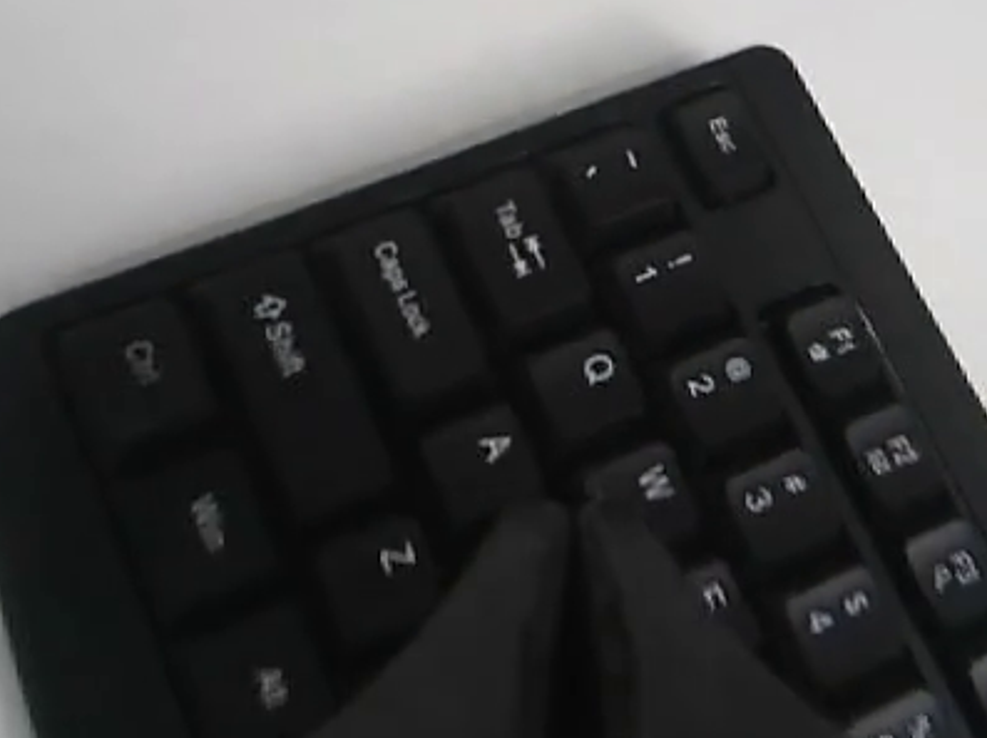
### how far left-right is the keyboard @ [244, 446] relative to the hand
1.7 in to the left, roughly.

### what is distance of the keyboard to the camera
I'd estimate 6.7 in.

